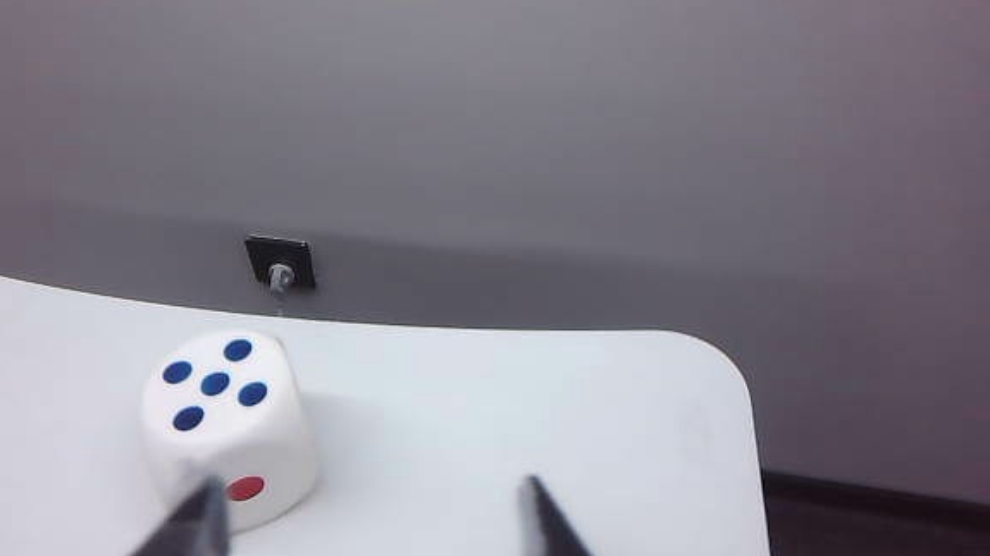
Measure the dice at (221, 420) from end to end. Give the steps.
Physical size: about 11.0 cm
Endpoints: (196, 339), (253, 525)
Size in pixels = sqrt((253 - 196)^2 + (525 - 339)^2) = 195 px
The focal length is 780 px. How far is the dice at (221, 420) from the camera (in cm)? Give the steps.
Distance = focal length * physical size / size in pixels = 780 * 11.0 / 195 = 44.0 cm
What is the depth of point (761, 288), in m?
0.910
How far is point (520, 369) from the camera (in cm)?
52.8
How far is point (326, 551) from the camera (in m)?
0.440
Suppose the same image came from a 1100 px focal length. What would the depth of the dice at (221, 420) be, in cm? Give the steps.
Distance = focal length * physical size / size in pixels = 1100 * 11.0 / 195 = 62.1 cm
